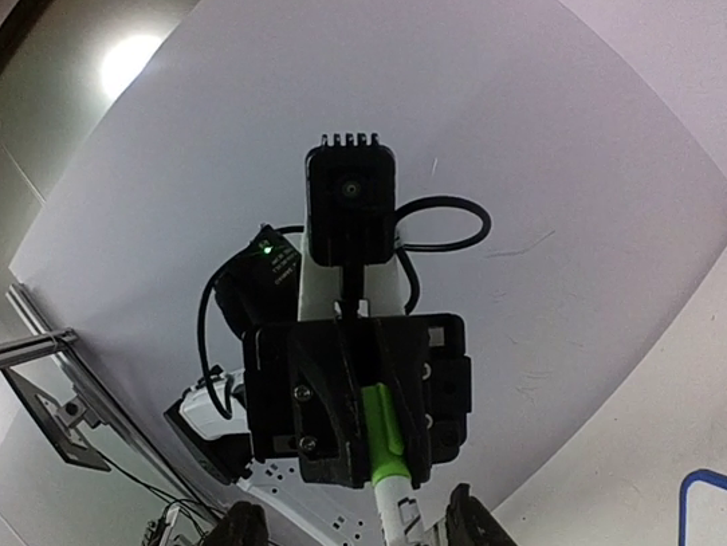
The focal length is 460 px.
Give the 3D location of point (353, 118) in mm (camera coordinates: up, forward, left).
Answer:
(240, 692, 15)

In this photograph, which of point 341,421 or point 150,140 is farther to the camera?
point 150,140

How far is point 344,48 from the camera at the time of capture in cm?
68.6

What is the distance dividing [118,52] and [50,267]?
2.304 ft

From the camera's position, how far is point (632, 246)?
668 millimetres

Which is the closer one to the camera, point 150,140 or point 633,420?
point 633,420

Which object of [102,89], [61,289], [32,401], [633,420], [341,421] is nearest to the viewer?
[341,421]

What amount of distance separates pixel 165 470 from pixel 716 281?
0.984m

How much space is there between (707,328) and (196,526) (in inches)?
37.10

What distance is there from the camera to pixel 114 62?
1.078 m

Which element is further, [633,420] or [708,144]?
[708,144]

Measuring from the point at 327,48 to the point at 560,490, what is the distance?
2.496 feet

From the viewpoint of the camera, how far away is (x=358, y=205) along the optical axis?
18.9 centimetres

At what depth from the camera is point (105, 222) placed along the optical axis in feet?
2.374

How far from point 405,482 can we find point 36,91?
153.8 centimetres

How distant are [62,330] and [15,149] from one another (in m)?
0.802

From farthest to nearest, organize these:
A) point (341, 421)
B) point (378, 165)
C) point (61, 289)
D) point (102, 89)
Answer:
1. point (102, 89)
2. point (61, 289)
3. point (378, 165)
4. point (341, 421)

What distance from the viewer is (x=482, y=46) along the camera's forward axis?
0.675 m

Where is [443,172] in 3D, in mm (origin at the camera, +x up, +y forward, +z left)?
(153, 688, -122)

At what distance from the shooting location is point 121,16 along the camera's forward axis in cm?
106.9

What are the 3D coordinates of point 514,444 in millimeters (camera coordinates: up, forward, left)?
(-276, 686, -246)

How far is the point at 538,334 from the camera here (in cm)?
68.3

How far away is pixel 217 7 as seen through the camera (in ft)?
2.269
